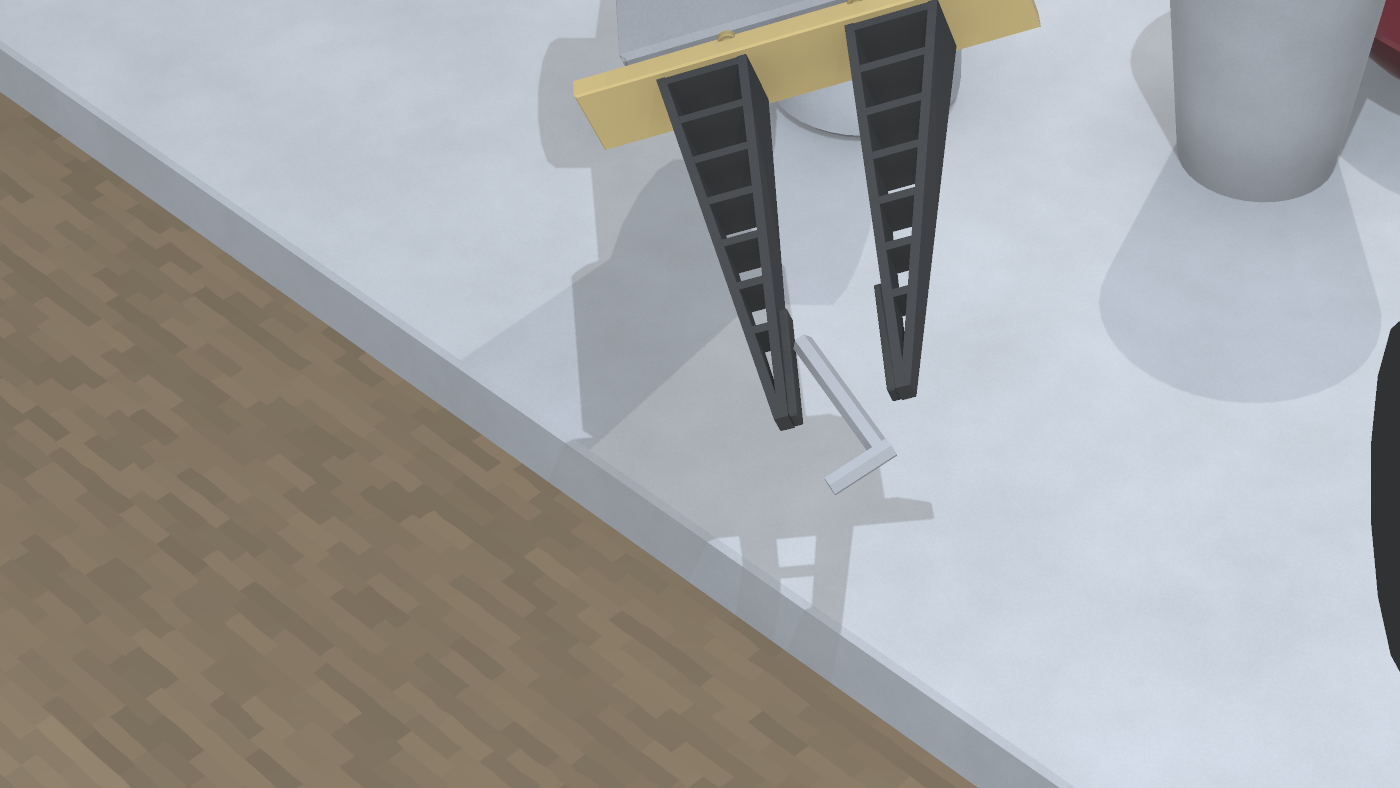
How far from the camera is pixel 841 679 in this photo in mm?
906

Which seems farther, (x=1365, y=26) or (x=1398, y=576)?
(x=1365, y=26)

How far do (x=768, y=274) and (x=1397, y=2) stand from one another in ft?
1.730

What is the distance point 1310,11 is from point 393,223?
337 mm

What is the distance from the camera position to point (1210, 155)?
3.385 feet

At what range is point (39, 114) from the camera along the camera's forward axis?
1.144 m

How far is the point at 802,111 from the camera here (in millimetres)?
1073

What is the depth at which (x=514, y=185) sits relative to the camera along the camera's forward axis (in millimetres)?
1060

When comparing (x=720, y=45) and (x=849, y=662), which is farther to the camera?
(x=849, y=662)

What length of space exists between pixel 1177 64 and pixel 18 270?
1.274 metres

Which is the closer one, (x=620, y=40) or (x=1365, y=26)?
(x=620, y=40)

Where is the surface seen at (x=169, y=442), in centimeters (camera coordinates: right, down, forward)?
(-36.6, 3.3, 196.2)

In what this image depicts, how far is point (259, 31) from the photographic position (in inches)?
44.82

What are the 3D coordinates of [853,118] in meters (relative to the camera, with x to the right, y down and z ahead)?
(0.057, -0.103, 1.064)

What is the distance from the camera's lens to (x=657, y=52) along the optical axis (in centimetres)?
71.6

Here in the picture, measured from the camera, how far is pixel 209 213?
3.525ft

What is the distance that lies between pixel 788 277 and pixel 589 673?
2.667ft

